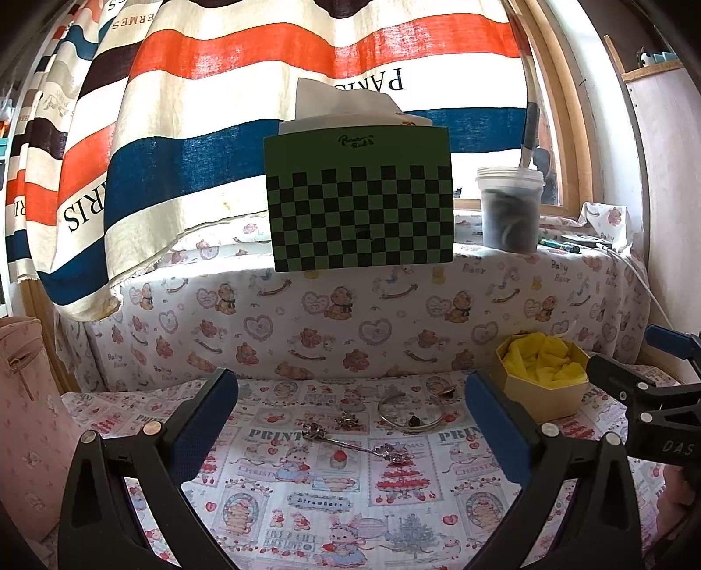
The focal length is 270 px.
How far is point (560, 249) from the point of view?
11.41 inches

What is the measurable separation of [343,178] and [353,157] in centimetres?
2.1

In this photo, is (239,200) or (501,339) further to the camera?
(501,339)

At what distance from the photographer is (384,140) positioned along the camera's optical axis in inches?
8.24

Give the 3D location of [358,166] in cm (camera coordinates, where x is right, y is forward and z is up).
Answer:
(0.9, 21.8, 11.0)

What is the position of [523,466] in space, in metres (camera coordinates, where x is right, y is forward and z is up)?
(0.050, 0.053, -0.050)

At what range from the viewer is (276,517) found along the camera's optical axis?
13.2 centimetres

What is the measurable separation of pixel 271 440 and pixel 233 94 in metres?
0.356

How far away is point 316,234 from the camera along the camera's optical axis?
0.240m

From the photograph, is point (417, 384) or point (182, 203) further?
point (417, 384)

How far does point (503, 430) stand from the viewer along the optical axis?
69 millimetres

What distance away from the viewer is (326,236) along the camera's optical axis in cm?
24.0

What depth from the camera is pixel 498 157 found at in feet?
0.945

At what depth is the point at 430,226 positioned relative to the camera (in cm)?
23.5

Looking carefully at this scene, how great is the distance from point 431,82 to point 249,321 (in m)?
0.371

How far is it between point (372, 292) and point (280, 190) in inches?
5.41

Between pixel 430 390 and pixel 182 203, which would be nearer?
pixel 182 203
